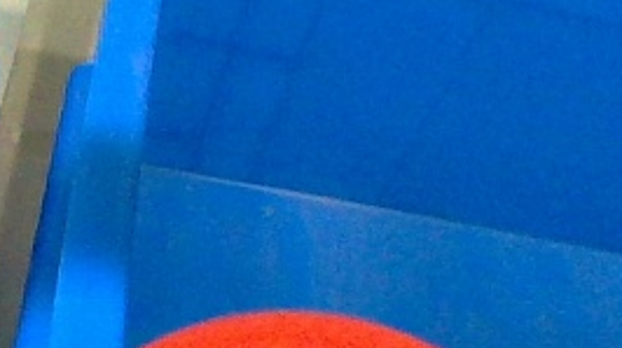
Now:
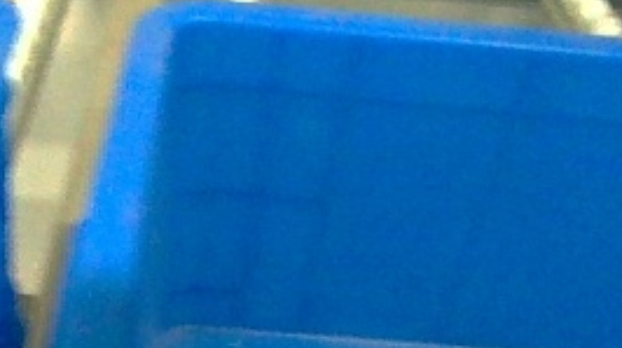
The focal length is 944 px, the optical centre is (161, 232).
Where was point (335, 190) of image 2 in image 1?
[311, 51]
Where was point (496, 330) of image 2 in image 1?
[437, 200]
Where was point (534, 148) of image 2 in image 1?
[509, 33]
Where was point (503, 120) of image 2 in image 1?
[487, 2]
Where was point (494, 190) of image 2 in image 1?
[463, 69]
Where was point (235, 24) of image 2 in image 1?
out of view
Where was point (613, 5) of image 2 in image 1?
out of view
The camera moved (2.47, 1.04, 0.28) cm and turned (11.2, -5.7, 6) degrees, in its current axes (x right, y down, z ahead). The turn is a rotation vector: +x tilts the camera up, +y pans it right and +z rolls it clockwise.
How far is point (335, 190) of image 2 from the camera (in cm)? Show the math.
Match in image 1: (311, 51)
Lens distortion: small
With the camera's turn undone = (311, 51) rotated by (-11.2, 5.7, -6) degrees = (395, 216)
Disparity in x = 395 - 335 = 60 px
Pixels from centre = 395 - 161 = 234 px
Depth = (focal length * move right - pixels from centre * move ahead) / disparity = (944 * 2.47 - 234 * 0.28) / 60 = (2331.68 - 65.52) / 60 = 2266.16 / 60 = 37.8 cm
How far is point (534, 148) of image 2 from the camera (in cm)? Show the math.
Match in image 1: (509, 33)
Lens distortion: small
With the camera's turn undone = (509, 33) rotated by (-11.2, 5.7, -6) degrees = (596, 175)
Disparity in x = 596 - 534 = 62 px
Pixels from centre = 596 - 161 = 435 px
Depth = (focal length * move right - pixels from centre * move ahead) / disparity = (944 * 2.47 - 435 * 0.28) / 62 = (2331.68 - 121.8) / 62 = 2209.88 / 62 = 35.6 cm
